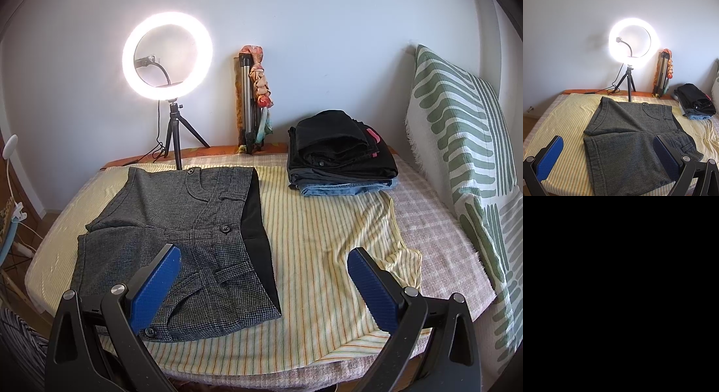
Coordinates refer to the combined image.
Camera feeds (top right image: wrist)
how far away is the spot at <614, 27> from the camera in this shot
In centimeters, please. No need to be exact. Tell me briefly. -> The depth of the spot at <614, 27> is 43 cm.
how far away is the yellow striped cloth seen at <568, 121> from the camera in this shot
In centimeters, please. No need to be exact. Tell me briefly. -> The depth of the yellow striped cloth seen at <568, 121> is 42 cm.
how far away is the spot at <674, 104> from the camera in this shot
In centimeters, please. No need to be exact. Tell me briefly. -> The depth of the spot at <674, 104> is 62 cm.
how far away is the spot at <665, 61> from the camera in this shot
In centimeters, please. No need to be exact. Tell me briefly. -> The depth of the spot at <665, 61> is 58 cm.
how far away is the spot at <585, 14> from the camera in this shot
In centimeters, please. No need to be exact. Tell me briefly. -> The depth of the spot at <585, 14> is 47 cm.
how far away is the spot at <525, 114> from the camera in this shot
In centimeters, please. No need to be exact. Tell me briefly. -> The depth of the spot at <525, 114> is 86 cm.
